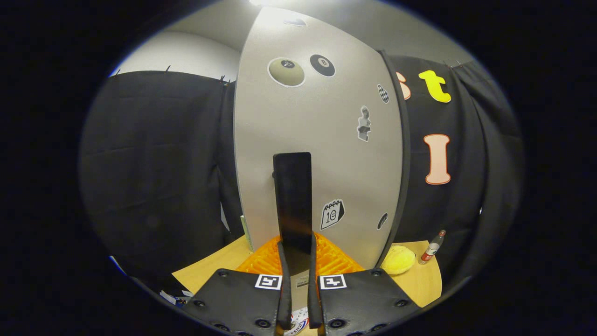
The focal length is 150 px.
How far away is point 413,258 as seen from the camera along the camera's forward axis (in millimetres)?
352

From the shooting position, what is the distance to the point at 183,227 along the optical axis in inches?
28.16

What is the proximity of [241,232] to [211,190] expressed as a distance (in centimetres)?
41.3

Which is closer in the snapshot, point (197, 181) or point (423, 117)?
point (423, 117)

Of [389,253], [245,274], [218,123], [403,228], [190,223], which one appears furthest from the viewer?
[218,123]

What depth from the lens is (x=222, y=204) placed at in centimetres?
99.6

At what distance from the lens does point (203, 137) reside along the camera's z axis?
2.789ft

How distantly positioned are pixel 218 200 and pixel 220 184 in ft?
0.45

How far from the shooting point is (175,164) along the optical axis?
0.69 m

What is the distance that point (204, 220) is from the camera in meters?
0.86

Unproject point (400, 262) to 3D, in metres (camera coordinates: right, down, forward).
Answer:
(0.349, 0.361, 0.369)

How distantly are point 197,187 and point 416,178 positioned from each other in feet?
4.13

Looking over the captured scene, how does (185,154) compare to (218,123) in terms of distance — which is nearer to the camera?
(185,154)

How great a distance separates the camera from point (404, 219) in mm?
623

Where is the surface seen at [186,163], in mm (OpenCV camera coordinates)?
(-738, -80, 761)

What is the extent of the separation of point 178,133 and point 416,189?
1.37 metres

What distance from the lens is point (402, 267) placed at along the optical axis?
34.8cm
